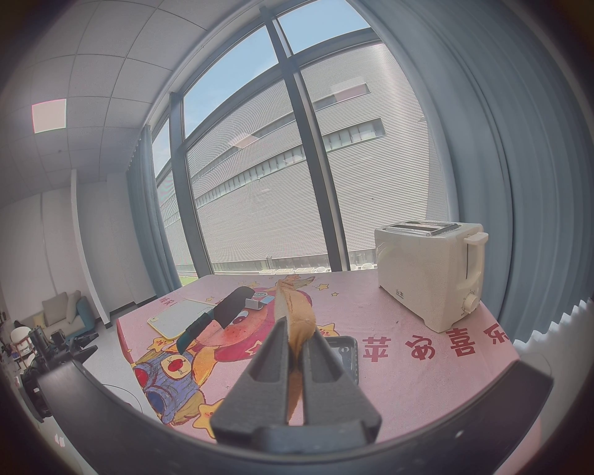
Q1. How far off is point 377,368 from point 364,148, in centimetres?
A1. 79.6

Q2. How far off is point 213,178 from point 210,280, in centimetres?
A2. 87.1

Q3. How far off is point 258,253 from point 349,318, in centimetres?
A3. 91.6

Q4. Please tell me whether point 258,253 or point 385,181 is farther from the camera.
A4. point 258,253

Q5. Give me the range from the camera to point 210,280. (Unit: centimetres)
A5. 66.8

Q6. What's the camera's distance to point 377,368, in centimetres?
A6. 16.7

